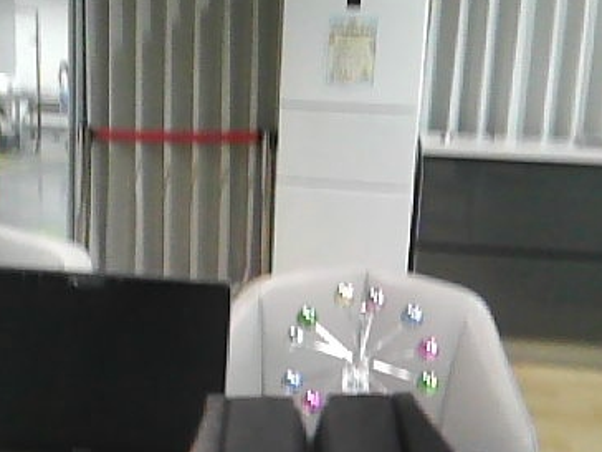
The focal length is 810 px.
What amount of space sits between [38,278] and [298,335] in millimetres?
286

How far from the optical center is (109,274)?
0.870m

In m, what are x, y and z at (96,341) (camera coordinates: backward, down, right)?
(-0.873, 0.124, -0.219)

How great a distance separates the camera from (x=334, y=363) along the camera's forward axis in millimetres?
991

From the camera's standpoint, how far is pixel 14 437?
2.907 ft

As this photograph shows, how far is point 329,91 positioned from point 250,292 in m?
2.225

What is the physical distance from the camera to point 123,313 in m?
0.869

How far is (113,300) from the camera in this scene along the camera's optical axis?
0.869 meters

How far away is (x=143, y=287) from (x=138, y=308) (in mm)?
24

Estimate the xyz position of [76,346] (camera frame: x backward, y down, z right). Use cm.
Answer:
(-87.5, 13.0, -24.1)

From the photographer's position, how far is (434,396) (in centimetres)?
106.9

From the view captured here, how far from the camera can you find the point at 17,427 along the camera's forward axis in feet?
2.905

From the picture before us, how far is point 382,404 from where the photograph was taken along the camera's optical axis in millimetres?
115

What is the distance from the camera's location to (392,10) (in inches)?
124.92

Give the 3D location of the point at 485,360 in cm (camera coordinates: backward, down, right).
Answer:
(-104.3, 17.2, 23.6)

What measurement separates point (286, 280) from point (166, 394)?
333 millimetres
